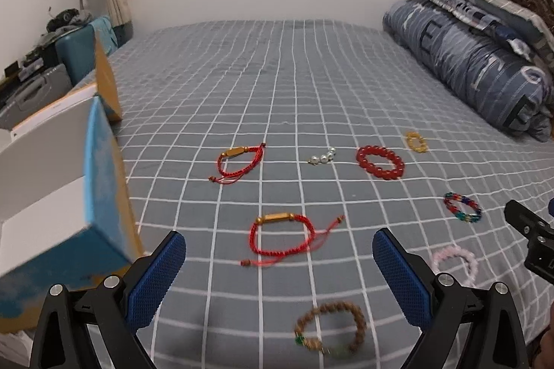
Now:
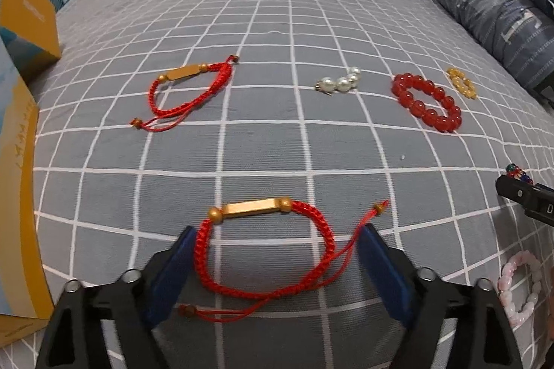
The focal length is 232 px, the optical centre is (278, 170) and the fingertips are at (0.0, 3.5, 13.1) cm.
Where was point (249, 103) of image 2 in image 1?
[273, 171]
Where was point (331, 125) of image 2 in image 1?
[315, 181]
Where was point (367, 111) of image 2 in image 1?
[336, 173]
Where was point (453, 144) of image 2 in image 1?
[394, 186]
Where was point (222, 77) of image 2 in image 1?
[258, 156]
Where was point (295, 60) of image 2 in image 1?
[297, 144]
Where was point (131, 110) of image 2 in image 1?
[205, 170]
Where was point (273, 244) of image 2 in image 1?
[286, 233]
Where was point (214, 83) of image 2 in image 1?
[254, 159]
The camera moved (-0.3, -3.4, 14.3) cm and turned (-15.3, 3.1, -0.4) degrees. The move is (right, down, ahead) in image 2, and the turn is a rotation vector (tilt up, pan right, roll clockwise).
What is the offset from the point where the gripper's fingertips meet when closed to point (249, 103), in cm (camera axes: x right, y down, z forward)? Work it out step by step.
Match in image 1: (273, 171)
Lens distortion: too large to triangulate
Estimated depth ~ 15.3 cm
Right of the camera ~ -2.0 cm
Down from the camera ~ -4.6 cm
From the fingertips = (right, down, depth) - fingertips = (-2.0, -4.6, 15.3) - (0.0, 3.5, 13.1) = (-2.0, -8.1, 2.2) cm
Would the fingertips close on that exact spot? no
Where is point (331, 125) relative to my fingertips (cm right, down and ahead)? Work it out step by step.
Match in image 1: (315, 181)
Lens distortion: small
With the camera's turn undone = (315, 181) rotated by (15.3, -3.1, 0.4) degrees = (303, 119)
Disparity in x = 303 - 331 = -28 px
Pixels from centre = 303 - 278 = 25 px
Depth = (focal length * move right - pixels from centre * move ahead) / disparity = (232 * (-0.3) - 25 * 14.3) / (-28) = (-69.6 - 357.5) / (-28) = -427.1 / (-28) = 15.3 cm
Right of the camera ~ 3.6 cm
Down from the camera ~ -3.1 cm
From the fingertips = (right, down, depth) - fingertips = (3.6, -3.1, 15.3) - (0.0, 3.5, 13.1) = (3.6, -6.6, 2.2) cm
Would the fingertips close on that exact spot? no
